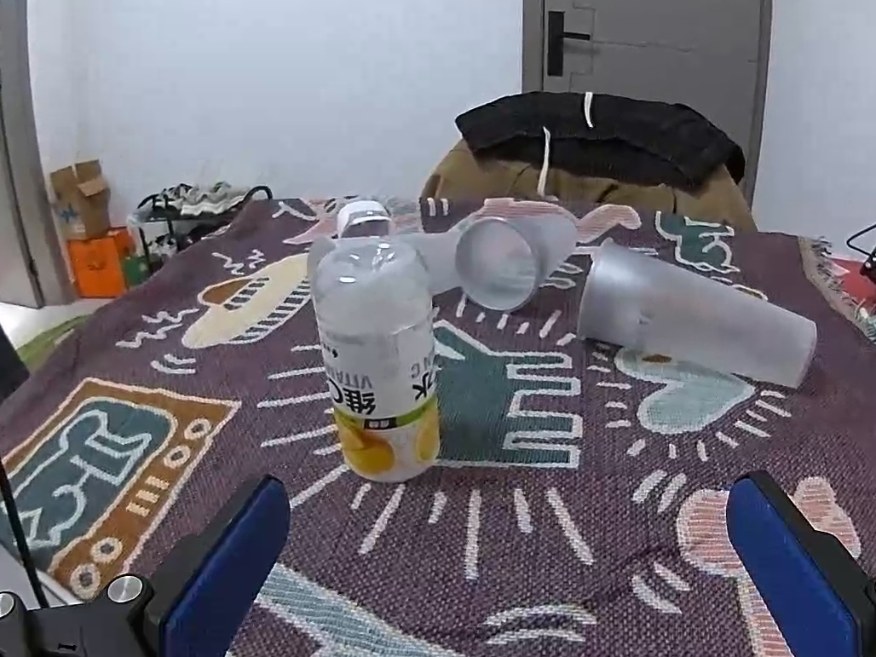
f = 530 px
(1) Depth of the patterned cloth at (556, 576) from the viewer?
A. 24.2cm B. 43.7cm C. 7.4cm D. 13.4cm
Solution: A.
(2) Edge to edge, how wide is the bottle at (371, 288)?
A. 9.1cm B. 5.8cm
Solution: B.
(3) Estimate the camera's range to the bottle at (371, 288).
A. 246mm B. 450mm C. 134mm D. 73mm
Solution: A.
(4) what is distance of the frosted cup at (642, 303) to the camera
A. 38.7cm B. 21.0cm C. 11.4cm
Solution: A.
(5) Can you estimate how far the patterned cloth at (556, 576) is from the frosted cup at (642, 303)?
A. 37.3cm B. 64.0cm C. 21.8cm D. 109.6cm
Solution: C.
